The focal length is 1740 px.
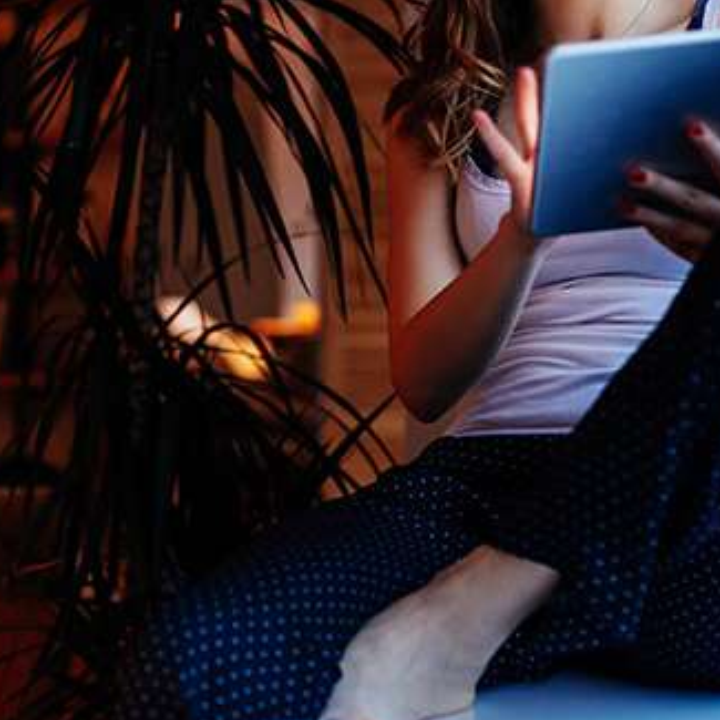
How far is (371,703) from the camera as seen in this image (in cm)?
126

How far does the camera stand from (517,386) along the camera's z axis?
1.58m

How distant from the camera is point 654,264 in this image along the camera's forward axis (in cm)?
160

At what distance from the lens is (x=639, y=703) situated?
138cm

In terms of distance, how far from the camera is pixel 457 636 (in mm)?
1285

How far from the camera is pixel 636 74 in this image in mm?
1143

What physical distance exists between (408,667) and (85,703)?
0.99 m

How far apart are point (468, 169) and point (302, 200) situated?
4215mm

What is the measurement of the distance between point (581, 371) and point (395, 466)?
0.23 meters

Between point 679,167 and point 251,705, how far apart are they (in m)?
0.50

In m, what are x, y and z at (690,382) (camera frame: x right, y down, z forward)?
(0.21, 0.01, 1.10)

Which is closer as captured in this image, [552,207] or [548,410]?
[552,207]

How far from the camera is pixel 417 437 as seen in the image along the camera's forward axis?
8.21 feet

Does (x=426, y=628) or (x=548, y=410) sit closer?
(x=426, y=628)

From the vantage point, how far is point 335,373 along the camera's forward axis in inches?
222

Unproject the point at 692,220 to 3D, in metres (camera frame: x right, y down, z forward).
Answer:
(0.25, -0.10, 1.27)

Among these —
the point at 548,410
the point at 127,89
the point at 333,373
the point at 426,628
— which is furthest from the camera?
the point at 333,373

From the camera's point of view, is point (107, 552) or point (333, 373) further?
point (333, 373)

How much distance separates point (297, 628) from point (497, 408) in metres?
0.42

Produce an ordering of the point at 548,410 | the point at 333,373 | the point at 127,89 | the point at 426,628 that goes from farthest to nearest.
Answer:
the point at 333,373 > the point at 127,89 > the point at 548,410 > the point at 426,628

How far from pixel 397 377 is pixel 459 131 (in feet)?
0.80

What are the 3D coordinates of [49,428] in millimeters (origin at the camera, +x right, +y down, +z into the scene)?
(-354, 78, 2027)

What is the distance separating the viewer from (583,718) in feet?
4.36
